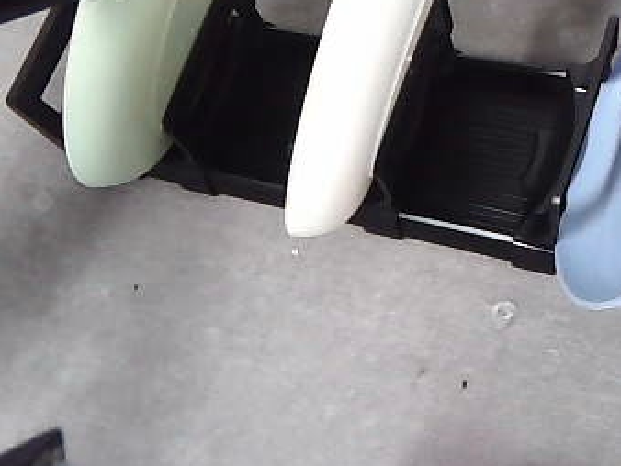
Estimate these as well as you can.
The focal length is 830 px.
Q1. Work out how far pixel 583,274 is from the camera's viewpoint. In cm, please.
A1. roughly 38.1 cm

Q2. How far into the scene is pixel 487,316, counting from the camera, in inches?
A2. roughly 17.3 in

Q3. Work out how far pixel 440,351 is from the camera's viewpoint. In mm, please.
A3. roughly 440 mm

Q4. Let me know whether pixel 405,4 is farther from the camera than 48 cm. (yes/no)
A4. no

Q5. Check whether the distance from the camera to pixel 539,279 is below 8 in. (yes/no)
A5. no

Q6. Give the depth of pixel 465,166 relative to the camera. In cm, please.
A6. roughly 47.3 cm

